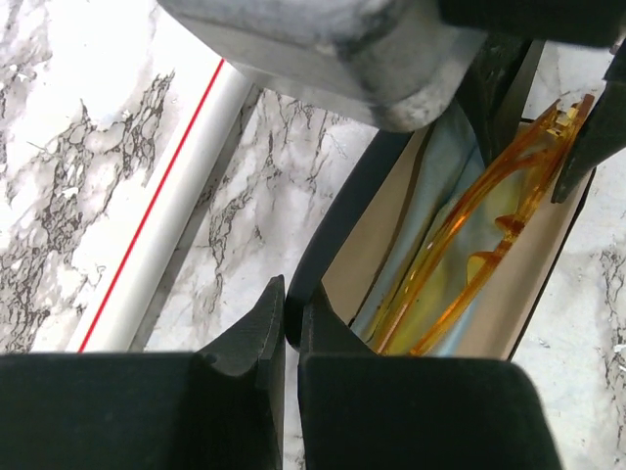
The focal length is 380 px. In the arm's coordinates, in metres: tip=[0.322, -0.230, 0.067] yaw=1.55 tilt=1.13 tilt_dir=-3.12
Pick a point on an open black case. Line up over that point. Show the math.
Open black case: pixel (337, 220)
Where the gripper would land: (298, 288)
Gap right in the image: about 0.017 m
Gap up in the image: about 0.016 m
Image right, in the arm's axes = (cos(yaw), sin(yaw)) = (cos(1.55), sin(1.55)) = (0.021, 1.000)
Image up, in the arm's axes = (-sin(yaw), cos(yaw)) = (-1.000, 0.021)
Move = gap right * image right + gap up * image up = 0.017 * (0.021, 1.000) + 0.016 * (-1.000, 0.021) = (-0.016, 0.017) m
New position = tip + move = (0.322, -0.230) + (-0.016, 0.017) = (0.306, -0.213) m
Distance to move = sqrt((-0.016)^2 + 0.017^2) = 0.023 m
Lined up already (within 0.02 m)? 0.023 >= 0.02, so no
